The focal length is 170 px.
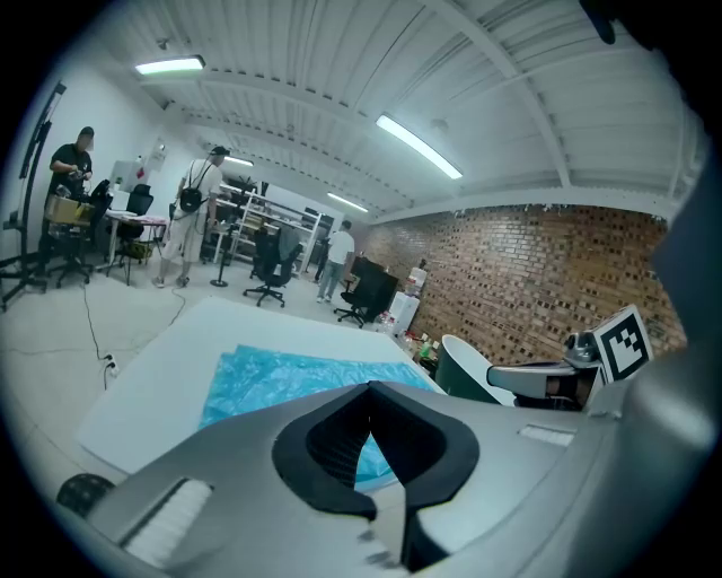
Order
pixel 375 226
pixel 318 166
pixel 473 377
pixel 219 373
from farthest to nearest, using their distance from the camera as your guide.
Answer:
1. pixel 375 226
2. pixel 318 166
3. pixel 473 377
4. pixel 219 373

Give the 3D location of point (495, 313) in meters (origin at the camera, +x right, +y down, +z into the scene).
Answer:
(1.376, 0.240, 1.522)

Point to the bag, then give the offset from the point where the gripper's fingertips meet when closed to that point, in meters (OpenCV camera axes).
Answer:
(271, 379), offset (-0.201, 0.132, 0.193)

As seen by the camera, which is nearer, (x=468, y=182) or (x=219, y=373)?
(x=219, y=373)

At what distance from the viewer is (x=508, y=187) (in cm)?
162.6

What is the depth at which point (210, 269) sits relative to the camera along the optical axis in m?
2.460

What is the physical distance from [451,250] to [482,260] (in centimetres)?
53.7

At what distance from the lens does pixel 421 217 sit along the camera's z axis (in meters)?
3.106

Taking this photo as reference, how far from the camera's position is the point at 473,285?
185.0cm

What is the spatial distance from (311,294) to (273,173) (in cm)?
345.6

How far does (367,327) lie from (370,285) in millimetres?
751

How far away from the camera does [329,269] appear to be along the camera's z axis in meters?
3.190

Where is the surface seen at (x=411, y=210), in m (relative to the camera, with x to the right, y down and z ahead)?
(1.029, -1.768, 3.491)

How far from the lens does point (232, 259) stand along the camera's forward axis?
11.630ft

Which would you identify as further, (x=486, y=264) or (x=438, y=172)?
(x=438, y=172)

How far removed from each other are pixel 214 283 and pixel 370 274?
8.416 ft

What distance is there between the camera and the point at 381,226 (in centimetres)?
464.3

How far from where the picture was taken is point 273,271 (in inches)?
82.59
